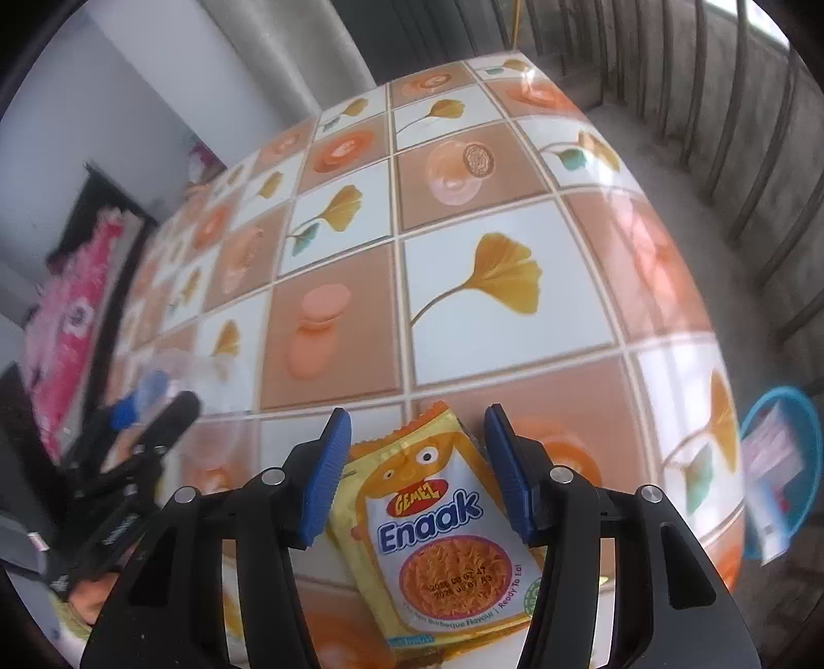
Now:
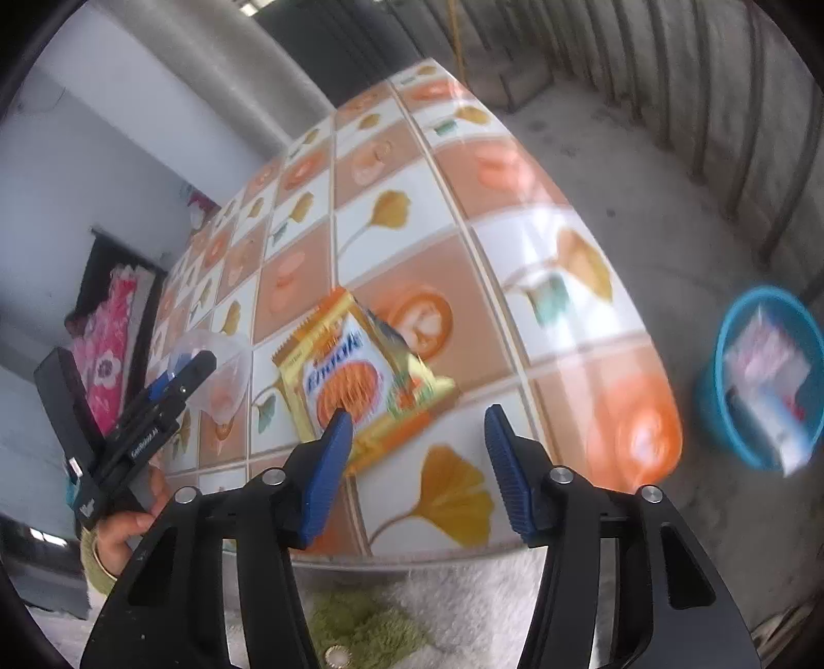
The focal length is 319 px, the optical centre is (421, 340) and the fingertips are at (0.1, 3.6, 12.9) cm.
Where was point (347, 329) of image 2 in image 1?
[452, 478]
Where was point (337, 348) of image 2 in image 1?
[437, 509]
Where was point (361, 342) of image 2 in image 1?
[478, 508]
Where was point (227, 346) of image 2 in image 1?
[219, 391]
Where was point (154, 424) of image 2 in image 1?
[130, 512]
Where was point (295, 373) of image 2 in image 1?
[349, 503]
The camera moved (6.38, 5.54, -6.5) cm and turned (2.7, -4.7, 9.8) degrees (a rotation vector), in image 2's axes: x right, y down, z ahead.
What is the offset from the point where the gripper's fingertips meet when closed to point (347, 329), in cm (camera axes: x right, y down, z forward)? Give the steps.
Match in image 1: (452, 478)
Lens distortion: small
Without the rotation = (452, 478) rotated by (-2.7, 4.7, -9.8) degrees = (505, 488)
Parallax in y = 488 - 329 = 159 px
Pixels from centre = 488 - 340 = 148 px
Depth = (focal length * move down - pixels from centre * move ahead) / parallax = (319 * 5.54 - 148 * (-6.5)) / 159 = (1767.26 - (-962)) / 159 = 2729.26 / 159 = 17.2 cm
Right of the camera = (x - centre x) * depth / focal length = (347 - 421) * 17.2 / 319 = -4.0 cm
Down from the camera = (y - centre y) * depth / focal length = (329 - 340) * 17.2 / 319 = -0.6 cm
Offset = (right, down, depth) - fingertips = (-4.0, -0.6, 17.2) - (0.1, 3.6, 12.9) = (-4.1, -4.2, 4.3) cm
Is that point where the fingertips would close? no
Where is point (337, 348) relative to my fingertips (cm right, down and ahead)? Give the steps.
Match in image 1: (437, 509)
Lens distortion: large, but it mostly cancels out here
Without the rotation = (437, 509) rotated by (-2.7, 4.7, -9.8) degrees = (495, 523)
Parallax in y = 523 - 348 = 175 px
Pixels from centre = 523 - 340 = 183 px
Depth = (focal length * move down - pixels from centre * move ahead) / parallax = (319 * 5.54 - 183 * (-6.5)) / 175 = (1767.26 - (-1189.5)) / 175 = 2956.76 / 175 = 16.9 cm
Right of the camera ~ -4.6 cm
Down from the camera ~ 0.4 cm
Offset = (right, down, depth) - fingertips = (-4.6, 0.4, 16.9) - (0.1, 3.6, 12.9) = (-4.7, -3.2, 4.0) cm
Is that point where the fingertips would close? no
